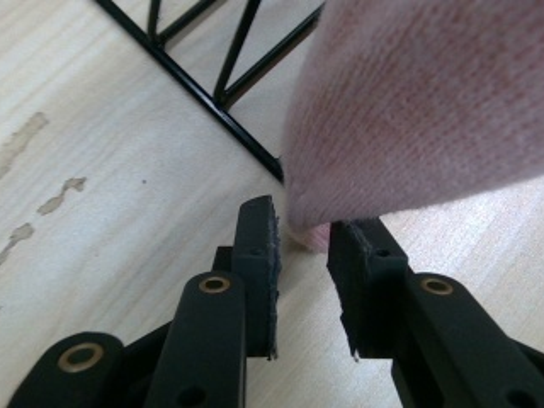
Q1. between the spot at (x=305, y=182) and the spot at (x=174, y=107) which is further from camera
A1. the spot at (x=174, y=107)

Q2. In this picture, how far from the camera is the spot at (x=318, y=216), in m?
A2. 0.078 m

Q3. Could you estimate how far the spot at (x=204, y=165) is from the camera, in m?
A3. 0.131 m

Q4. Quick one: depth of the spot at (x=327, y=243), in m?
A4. 0.103 m

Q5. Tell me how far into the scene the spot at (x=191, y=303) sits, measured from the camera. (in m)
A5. 0.066 m

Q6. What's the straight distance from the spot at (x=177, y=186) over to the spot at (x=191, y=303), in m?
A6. 0.071 m

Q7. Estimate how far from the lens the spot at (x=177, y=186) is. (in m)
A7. 0.130 m

